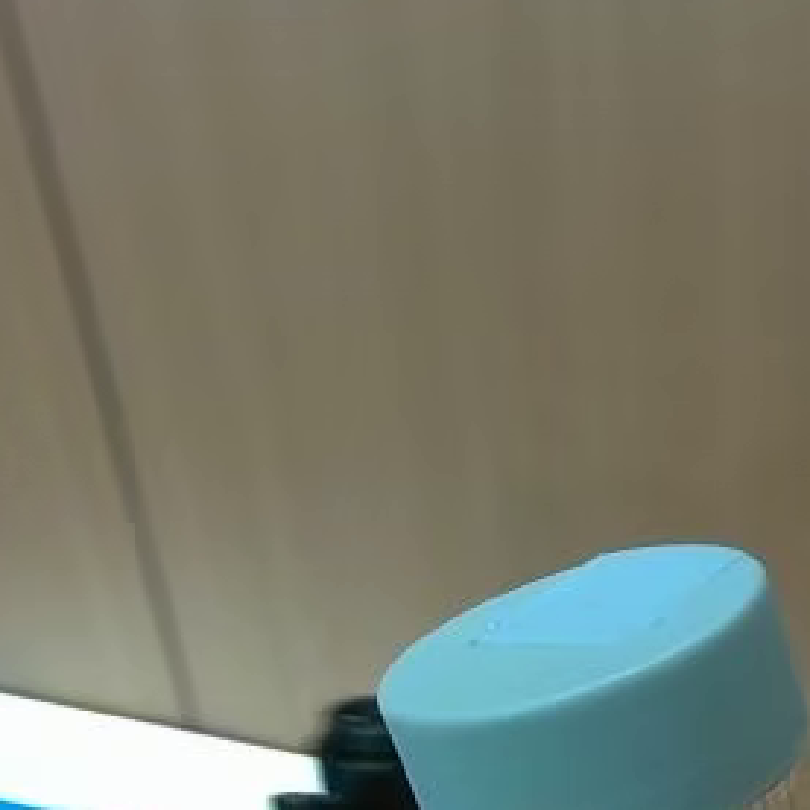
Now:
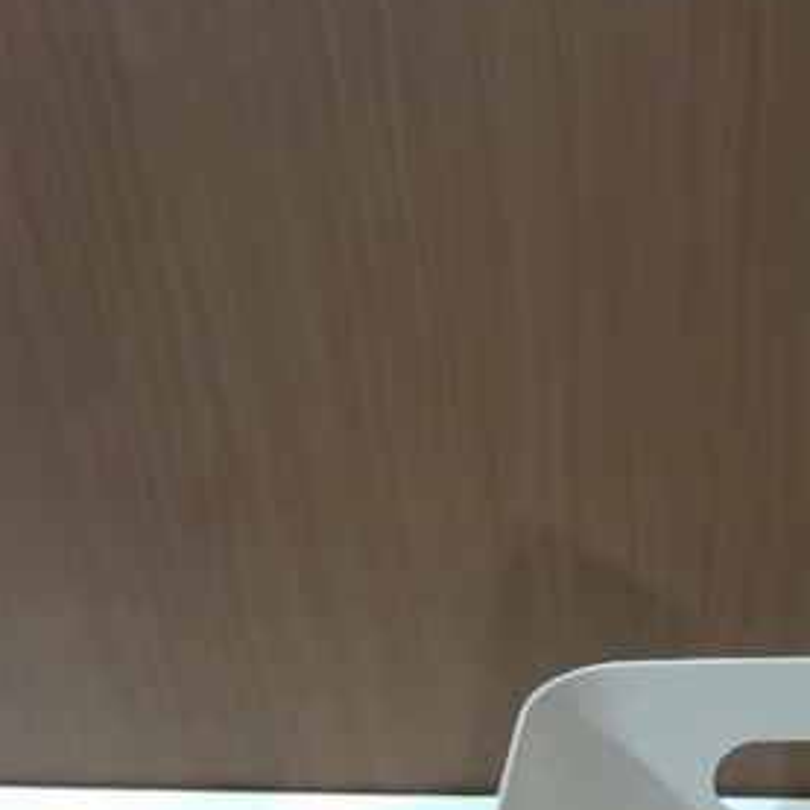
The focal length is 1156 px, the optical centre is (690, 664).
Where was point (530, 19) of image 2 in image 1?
out of view
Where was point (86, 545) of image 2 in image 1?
[802, 635]
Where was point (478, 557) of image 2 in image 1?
out of view
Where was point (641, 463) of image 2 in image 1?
out of view
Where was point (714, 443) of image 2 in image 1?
out of view
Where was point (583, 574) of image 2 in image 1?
out of view
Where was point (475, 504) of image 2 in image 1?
out of view
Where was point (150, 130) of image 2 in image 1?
out of view
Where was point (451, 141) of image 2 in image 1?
out of view
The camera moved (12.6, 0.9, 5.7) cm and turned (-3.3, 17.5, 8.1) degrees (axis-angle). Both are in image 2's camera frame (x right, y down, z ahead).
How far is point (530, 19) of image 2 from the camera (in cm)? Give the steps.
In image 1: out of view, so can't triangulate
Estimated depth ≈ 35.4 cm
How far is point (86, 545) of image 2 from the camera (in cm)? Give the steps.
In image 1: (802, 635)
Lens distortion: small
With the camera's turn undone = (802, 635) rotated by (3.3, -17.5, -8.1) degrees = (436, 576)
Parallax in x = 436 - 86 = 350 px
Pixels from centre = 436 - 690 = -254 px
Depth = (focal length · move right - pixels from centre · move ahead) / parallax = (1156 · 12.6 - (-254) · 5.7) / 350 = (14565.6 - (-1447.8)) / 350 = 16013.4 / 350 = 45.8 cm
